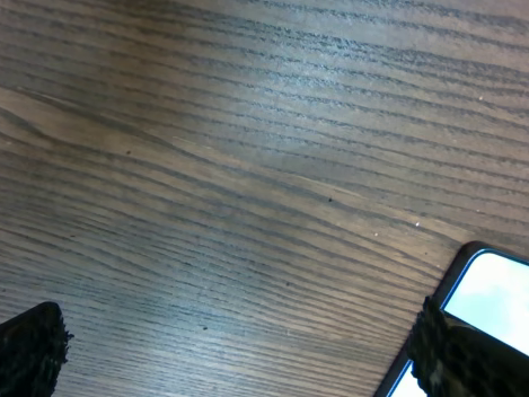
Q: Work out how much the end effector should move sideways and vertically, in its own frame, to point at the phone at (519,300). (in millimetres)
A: right: 133, then down: 51
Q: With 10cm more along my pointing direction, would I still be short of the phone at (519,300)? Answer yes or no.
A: No
